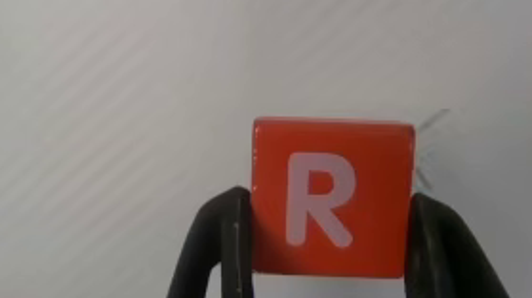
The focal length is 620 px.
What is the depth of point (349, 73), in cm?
16.9
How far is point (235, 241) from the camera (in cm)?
10.8
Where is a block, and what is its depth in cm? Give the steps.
Location: (330, 163)
Edge pixels: (253, 194), (409, 201)
Apparent span = sqrt((409 - 253)**2 + (201 - 194)**2) = 156 px
Actual span ~ 2.9 cm
Depth = focal length * actual span / apparent span = 620 * 2.9 / 156 = 11.5 cm
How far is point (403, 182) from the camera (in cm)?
11.4
